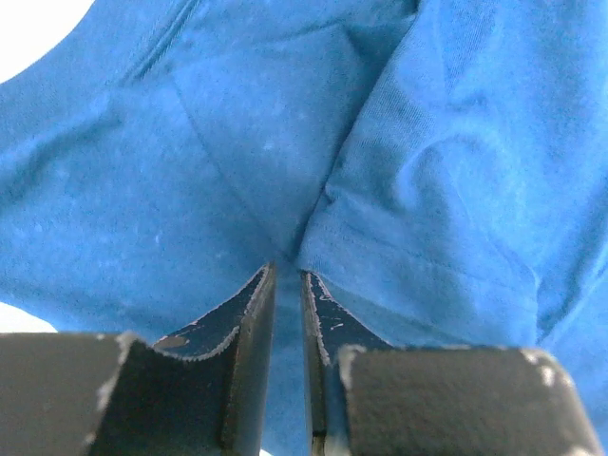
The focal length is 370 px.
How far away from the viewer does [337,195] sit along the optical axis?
0.154 meters

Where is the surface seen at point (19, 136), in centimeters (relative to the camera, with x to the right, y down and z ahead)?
(-9.5, -3.2, 12.3)

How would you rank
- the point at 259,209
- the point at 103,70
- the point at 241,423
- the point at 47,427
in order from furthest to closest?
the point at 259,209
the point at 103,70
the point at 241,423
the point at 47,427

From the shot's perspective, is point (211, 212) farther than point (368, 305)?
No

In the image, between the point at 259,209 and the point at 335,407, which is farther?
the point at 259,209

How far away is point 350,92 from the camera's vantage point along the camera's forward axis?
0.479 feet

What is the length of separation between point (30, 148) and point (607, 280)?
295mm

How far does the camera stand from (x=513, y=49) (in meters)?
0.156

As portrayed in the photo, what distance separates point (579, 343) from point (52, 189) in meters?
0.293

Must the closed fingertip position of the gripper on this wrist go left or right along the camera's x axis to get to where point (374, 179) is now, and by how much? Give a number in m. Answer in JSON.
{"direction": "right", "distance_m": 0.034}

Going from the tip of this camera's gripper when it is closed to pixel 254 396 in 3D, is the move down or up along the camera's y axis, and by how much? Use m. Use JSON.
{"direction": "down", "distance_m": 0.023}

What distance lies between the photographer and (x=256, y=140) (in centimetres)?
14.2

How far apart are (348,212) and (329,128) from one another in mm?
35

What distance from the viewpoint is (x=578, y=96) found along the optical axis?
0.166 m

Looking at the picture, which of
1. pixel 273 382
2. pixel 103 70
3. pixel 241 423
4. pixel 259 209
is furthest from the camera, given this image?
pixel 273 382

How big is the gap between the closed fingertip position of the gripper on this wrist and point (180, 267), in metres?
0.044

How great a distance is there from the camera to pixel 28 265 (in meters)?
0.133

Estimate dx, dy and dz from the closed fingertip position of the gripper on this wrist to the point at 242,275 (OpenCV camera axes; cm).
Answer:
(-2.0, 0.1, 0.9)

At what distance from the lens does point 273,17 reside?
135mm

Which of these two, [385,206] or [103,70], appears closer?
[103,70]

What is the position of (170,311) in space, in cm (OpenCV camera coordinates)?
(-5.5, 3.4, 15.4)

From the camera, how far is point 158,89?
0.126 meters

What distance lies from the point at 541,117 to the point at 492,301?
89 millimetres

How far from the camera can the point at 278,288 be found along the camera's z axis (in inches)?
6.53

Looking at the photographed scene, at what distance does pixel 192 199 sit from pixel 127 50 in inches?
2.15

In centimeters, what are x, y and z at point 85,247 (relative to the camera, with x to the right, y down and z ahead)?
(-8.1, 0.6, 13.8)

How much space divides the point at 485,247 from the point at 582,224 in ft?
0.215
